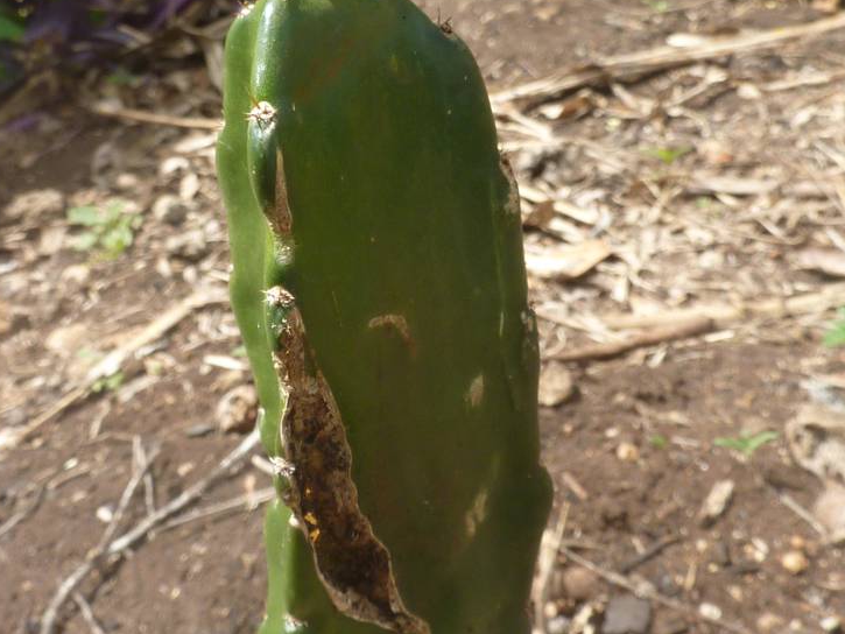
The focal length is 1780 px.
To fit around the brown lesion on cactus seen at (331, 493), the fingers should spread 13 millimeters.
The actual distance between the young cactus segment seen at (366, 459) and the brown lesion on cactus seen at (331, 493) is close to 11 millimeters.
